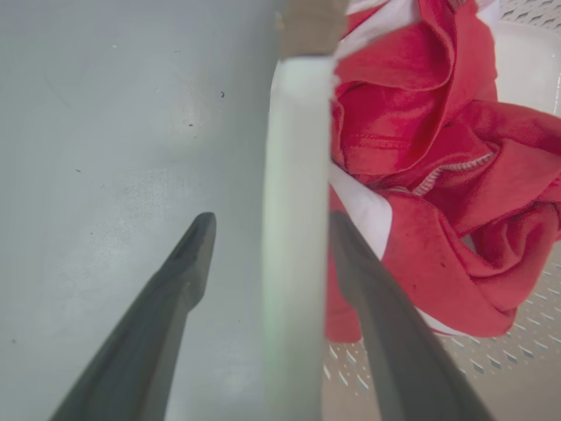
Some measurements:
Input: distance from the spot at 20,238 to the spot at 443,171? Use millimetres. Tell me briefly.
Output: I get 297 mm.
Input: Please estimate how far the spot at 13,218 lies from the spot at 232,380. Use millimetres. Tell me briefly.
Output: ~239 mm
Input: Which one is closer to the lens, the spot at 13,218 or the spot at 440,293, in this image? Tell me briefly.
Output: The spot at 440,293, by the look of it.
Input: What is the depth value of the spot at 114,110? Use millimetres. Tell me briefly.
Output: Around 203 mm.
